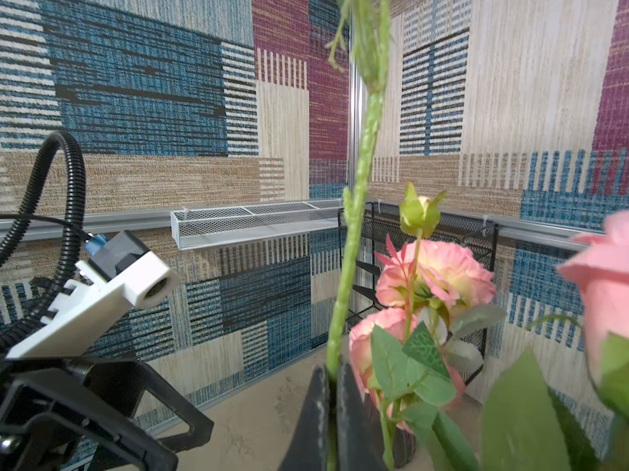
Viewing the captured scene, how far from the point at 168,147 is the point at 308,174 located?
0.32 meters

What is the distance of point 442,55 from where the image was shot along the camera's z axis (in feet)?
1.73

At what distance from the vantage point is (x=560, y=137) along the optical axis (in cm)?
39.5

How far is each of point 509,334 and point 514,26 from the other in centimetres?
52.6

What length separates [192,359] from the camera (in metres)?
0.63

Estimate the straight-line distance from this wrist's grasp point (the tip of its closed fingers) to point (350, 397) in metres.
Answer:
0.02

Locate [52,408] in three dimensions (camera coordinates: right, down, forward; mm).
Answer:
(-118, 73, 129)

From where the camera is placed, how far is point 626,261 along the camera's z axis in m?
0.07

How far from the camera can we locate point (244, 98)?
587 mm

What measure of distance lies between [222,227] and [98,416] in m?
0.46

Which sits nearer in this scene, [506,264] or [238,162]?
[506,264]

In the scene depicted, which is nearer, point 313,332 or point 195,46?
point 195,46

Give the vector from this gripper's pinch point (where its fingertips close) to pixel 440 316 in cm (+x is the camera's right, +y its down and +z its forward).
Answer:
(7.9, 0.1, 7.9)

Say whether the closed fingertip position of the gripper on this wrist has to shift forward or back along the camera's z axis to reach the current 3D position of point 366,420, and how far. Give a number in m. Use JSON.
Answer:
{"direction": "back", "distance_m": 0.026}

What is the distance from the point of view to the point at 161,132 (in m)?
0.52

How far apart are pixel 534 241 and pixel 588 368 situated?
435 mm

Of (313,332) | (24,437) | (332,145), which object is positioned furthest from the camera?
(313,332)

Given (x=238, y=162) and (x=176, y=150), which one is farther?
(x=238, y=162)

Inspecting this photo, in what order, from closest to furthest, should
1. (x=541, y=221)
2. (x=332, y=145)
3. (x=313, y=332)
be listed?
(x=541, y=221) → (x=332, y=145) → (x=313, y=332)

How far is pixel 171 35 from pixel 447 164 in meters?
0.59

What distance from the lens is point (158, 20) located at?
0.48m

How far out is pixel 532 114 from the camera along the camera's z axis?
42.0 centimetres

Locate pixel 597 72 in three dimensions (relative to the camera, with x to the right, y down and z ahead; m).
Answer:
(0.405, -0.218, 0.349)

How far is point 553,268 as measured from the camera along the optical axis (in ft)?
1.44

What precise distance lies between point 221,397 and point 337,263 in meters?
0.44

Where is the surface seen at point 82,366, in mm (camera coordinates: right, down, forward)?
(-146, 78, 178)

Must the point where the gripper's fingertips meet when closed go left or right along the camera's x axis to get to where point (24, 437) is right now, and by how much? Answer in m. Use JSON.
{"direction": "left", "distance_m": 0.129}
